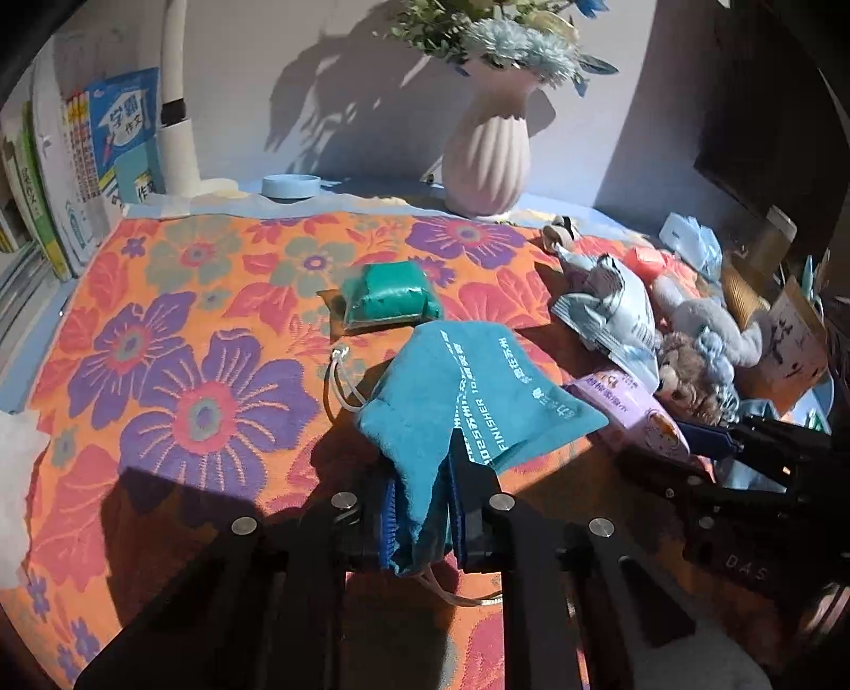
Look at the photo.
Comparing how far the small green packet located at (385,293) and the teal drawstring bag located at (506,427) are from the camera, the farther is the small green packet.
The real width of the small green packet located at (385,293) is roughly 5.0 cm.
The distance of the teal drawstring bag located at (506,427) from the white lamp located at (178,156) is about 43.5 cm.
